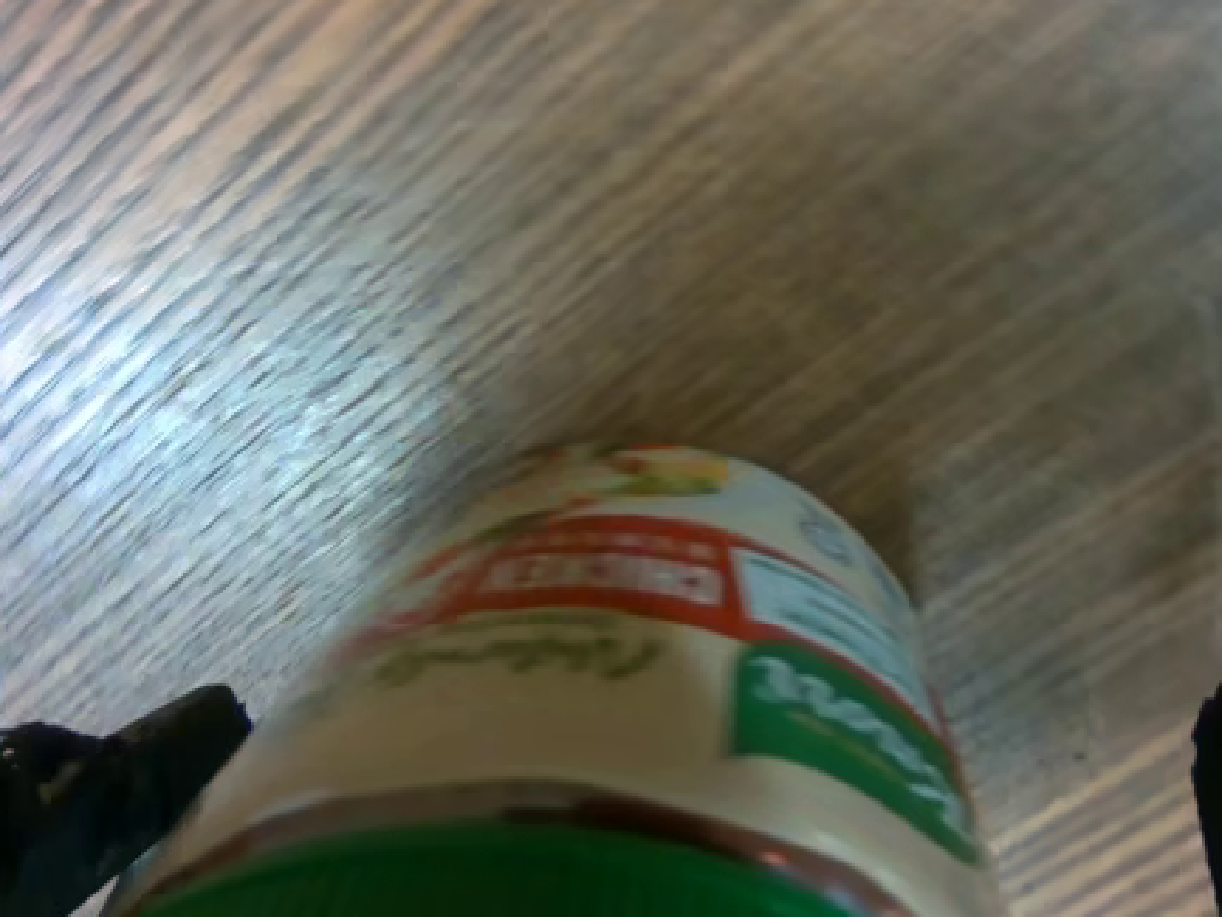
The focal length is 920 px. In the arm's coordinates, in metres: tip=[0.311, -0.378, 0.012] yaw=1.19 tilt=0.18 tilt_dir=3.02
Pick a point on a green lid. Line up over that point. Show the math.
Green lid: pixel (475, 870)
Where the gripper would land: (730, 632)
Offset right in the picture ≈ -0.011 m
Offset up in the picture ≈ 0.024 m (measured parallel to the ground, though from here the point appears below the landing spot)
Picture right, in the arm's axes = (cos(yaw), sin(yaw)) = (cos(1.19), sin(1.19)) = (0.372, 0.928)
Picture up, in the arm's axes = (-sin(yaw), cos(yaw)) = (-0.928, 0.372)
Move = offset right · picture right + offset up · picture up = -0.011 · (0.372, 0.928) + 0.024 · (-0.928, 0.372) = (-0.026, -0.001) m
Target = tip + move = (0.311, -0.378) + (-0.026, -0.001) = (0.285, -0.379) m
Distance to move = √((-0.026)² + (-0.001)²) = 0.026 m
Lined up before moving (within 0.02 m)? 0.026 ≥ 0.02, so no
